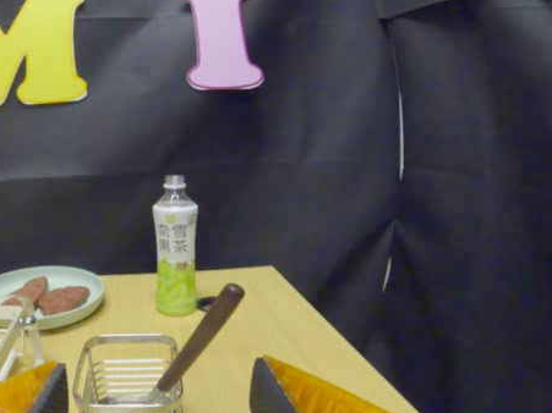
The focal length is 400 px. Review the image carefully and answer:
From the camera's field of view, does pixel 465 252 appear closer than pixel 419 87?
Yes

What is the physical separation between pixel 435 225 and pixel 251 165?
17.55 inches

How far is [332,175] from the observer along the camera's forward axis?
2.997 feet

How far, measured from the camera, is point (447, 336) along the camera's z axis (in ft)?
2.565

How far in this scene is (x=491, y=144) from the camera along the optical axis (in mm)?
696

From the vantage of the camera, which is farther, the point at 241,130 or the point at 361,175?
the point at 361,175

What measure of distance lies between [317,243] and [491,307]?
0.446 metres

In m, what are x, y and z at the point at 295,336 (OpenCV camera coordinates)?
(0.031, 0.178, 0.457)

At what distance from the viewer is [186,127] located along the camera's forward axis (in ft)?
2.583

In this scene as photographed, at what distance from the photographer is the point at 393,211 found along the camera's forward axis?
0.974 m

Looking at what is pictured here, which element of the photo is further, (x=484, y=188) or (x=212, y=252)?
(x=212, y=252)

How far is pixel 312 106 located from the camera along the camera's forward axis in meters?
0.886

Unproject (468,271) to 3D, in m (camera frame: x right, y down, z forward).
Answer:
(0.418, 0.149, 0.751)

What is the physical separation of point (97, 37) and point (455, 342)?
1070 millimetres

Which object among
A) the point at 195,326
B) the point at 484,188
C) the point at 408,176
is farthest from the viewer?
the point at 408,176

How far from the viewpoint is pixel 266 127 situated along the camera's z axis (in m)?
0.853

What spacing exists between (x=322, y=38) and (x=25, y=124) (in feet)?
2.330

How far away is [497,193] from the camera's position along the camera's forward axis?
0.689 metres

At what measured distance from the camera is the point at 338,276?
0.959 m

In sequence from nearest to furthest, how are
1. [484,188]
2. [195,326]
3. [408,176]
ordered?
[195,326]
[484,188]
[408,176]

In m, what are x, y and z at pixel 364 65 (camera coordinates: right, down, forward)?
(0.238, -0.389, 0.901)

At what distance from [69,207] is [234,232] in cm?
35.7

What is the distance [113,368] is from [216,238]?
20.32 inches
